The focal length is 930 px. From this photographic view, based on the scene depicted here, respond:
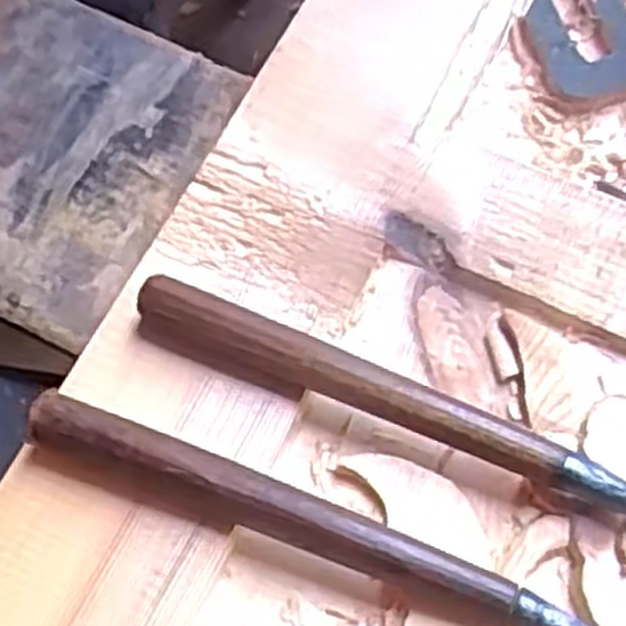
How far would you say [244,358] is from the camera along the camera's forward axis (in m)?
0.32

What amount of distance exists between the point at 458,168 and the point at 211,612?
0.611 ft

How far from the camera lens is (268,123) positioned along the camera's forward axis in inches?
14.54

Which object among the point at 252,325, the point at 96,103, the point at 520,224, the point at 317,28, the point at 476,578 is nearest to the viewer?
the point at 476,578

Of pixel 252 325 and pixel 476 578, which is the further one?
pixel 252 325

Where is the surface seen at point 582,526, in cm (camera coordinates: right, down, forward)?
(8.8, 6.9, 29.3)

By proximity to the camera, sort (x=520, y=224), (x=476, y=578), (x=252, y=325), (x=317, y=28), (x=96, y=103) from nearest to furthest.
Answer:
(x=476, y=578), (x=252, y=325), (x=520, y=224), (x=317, y=28), (x=96, y=103)

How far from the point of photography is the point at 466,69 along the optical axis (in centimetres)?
37.9

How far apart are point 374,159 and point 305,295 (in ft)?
0.20

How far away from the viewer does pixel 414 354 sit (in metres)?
0.33

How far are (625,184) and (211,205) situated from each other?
15.7 centimetres

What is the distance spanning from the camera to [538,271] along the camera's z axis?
33.5 cm

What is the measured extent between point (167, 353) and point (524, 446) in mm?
127

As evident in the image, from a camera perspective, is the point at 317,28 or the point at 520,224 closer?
the point at 520,224

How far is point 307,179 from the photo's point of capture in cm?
35.7

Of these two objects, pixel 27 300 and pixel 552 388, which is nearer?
pixel 552 388

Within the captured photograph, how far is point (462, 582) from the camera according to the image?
275 mm

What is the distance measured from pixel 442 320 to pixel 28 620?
0.562ft

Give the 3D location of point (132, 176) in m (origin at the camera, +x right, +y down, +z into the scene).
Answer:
(-0.076, -0.057, 0.415)

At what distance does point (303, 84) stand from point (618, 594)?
224 mm

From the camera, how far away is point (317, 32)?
390mm

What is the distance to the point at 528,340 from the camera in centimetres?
32.3

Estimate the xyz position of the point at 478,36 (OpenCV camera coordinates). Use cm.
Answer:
(6.7, -10.9, 38.5)
